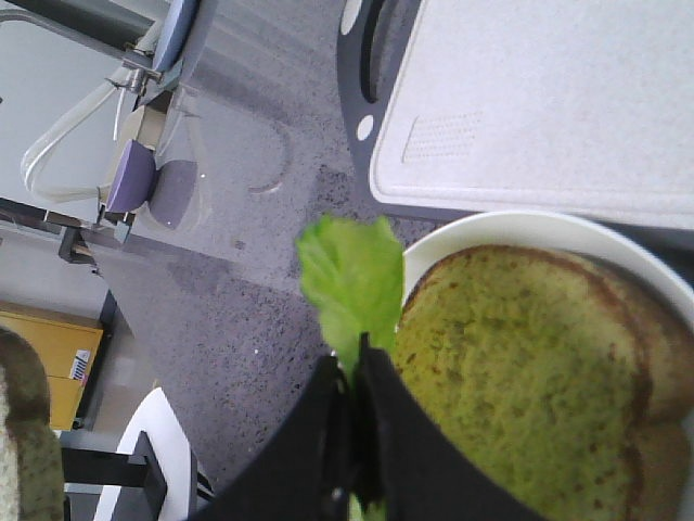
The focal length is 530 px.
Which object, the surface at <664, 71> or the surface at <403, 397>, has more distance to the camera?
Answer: The surface at <664, 71>
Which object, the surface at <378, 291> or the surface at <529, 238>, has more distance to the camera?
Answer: The surface at <529, 238>
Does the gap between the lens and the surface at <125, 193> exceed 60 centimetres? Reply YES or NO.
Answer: YES
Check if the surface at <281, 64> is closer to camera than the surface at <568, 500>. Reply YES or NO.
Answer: NO
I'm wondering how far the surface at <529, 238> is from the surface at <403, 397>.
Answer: Approximately 9.8 centimetres
